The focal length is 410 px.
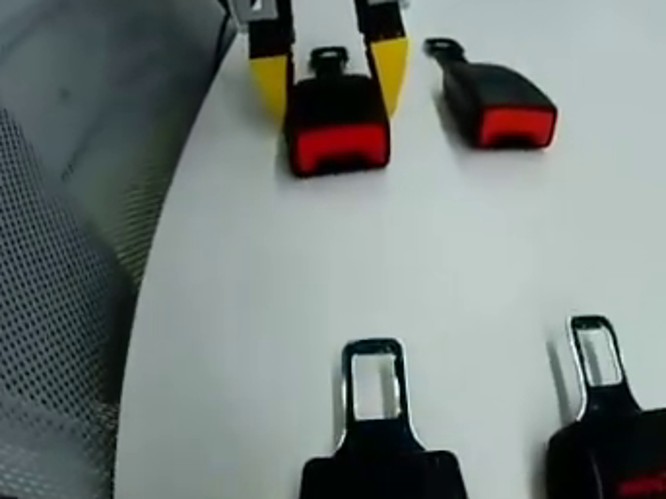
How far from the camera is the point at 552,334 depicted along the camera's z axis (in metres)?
0.147

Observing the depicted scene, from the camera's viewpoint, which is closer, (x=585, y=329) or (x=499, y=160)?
(x=585, y=329)

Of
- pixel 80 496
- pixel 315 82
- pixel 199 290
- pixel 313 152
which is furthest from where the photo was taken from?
pixel 315 82

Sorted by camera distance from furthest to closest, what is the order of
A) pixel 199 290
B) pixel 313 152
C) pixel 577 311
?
pixel 313 152 → pixel 199 290 → pixel 577 311

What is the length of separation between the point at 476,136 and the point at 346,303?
12.1 centimetres

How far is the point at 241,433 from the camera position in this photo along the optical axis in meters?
0.135

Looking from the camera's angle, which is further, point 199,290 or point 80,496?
point 199,290

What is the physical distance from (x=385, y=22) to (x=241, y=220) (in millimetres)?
136

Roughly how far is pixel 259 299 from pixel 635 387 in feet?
0.535

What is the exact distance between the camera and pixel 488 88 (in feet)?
0.689

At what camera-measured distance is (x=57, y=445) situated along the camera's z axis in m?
0.120

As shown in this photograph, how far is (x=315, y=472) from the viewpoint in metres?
0.106

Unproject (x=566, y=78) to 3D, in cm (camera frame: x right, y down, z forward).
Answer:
(18.5, -15.1, 28.2)

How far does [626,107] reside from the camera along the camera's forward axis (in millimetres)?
258

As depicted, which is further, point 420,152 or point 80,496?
point 420,152

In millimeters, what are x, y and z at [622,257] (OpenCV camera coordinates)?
(142, -2, 168)

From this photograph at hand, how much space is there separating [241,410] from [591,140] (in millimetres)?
258

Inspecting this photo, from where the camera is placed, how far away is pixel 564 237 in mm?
177

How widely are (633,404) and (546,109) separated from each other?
0.159m

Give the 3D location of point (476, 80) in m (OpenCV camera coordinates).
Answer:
(0.080, -0.103, 0.218)

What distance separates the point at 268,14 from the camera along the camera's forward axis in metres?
0.203

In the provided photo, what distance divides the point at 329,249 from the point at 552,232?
10.8cm

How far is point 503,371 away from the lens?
0.458 ft
